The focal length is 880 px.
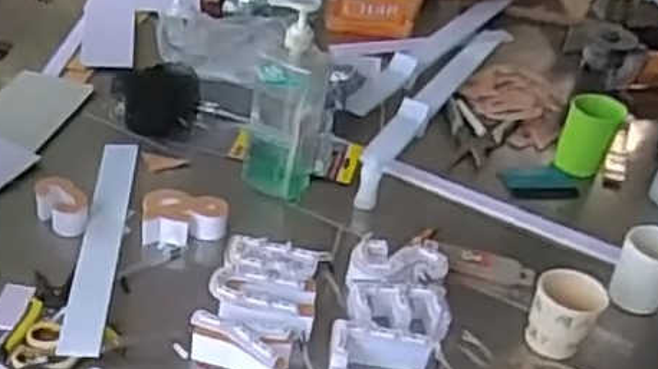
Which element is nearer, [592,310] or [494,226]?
[592,310]

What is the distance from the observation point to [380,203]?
1326 mm

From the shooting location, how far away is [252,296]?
1.043m

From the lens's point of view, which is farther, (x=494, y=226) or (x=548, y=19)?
(x=548, y=19)

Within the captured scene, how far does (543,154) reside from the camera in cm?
160.3

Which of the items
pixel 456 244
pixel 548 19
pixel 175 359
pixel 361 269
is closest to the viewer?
pixel 175 359

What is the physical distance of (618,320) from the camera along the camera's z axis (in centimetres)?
123.4

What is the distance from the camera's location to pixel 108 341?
0.996 m

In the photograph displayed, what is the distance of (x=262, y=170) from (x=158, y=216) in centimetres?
18.4

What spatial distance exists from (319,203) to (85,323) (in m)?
0.424

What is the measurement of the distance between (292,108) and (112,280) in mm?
366

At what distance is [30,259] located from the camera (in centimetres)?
108.9

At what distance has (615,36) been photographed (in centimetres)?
175.7

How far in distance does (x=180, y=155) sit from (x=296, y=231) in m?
0.231

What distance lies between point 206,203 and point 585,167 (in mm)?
616

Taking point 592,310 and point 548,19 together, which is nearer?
point 592,310

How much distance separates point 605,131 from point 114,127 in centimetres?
75.6

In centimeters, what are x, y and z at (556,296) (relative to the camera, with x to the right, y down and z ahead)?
(25.8, 13.4, 109.8)

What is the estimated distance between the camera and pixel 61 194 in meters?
1.192

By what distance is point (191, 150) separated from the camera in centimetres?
139.0

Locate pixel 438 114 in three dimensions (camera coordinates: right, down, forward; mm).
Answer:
(175, -115, 1564)

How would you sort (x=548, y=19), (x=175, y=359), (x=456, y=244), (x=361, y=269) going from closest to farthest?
(x=175, y=359), (x=361, y=269), (x=456, y=244), (x=548, y=19)

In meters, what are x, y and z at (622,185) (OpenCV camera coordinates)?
(0.454, 0.008, 1.538)
